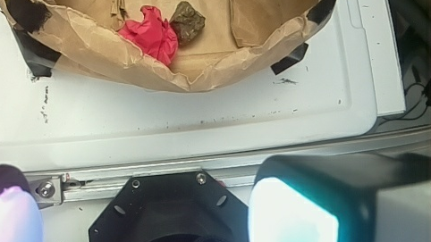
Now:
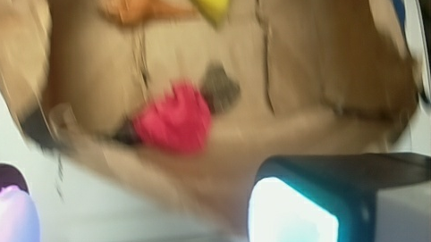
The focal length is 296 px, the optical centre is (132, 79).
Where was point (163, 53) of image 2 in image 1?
out of view
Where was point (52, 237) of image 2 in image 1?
[36, 159]
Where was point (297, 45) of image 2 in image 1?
out of view
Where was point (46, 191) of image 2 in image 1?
[33, 117]
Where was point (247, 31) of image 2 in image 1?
out of view
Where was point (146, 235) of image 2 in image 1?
[122, 158]
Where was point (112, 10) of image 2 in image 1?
out of view
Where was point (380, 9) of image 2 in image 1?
out of view
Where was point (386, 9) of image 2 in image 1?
out of view
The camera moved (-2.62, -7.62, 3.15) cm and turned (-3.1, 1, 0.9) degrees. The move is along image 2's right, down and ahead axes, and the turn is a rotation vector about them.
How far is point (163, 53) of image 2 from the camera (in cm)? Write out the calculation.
In image 1: out of view, so can't triangulate
Estimated depth: about 25.5 cm
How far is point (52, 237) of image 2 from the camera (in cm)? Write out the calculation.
In image 1: (36, 159)
Lens distortion: too large to triangulate
Estimated depth: about 25.7 cm
